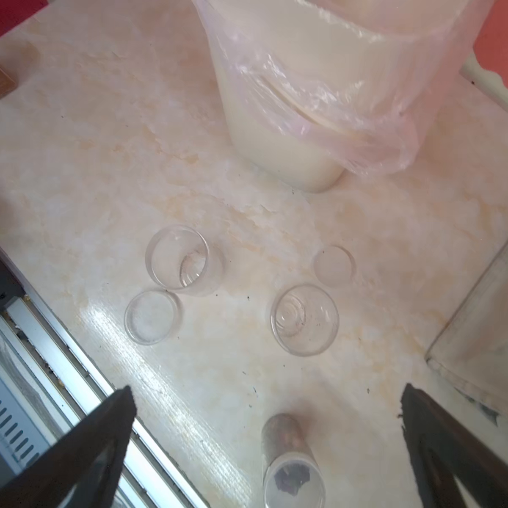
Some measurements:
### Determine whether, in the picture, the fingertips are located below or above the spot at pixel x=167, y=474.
above

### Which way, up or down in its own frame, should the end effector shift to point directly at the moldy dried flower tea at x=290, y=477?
down

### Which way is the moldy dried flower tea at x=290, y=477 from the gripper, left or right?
right

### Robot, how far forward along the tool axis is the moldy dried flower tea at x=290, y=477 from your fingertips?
7.8 cm

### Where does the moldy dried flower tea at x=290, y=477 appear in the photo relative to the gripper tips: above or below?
below

